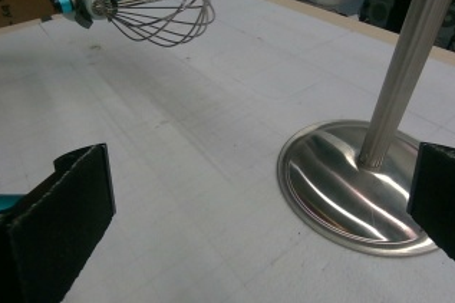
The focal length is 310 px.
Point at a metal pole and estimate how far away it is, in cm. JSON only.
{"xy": [415, 36], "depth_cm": 18.1}
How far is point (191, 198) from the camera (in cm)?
25.1
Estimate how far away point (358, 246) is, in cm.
21.0
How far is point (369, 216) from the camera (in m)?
0.22
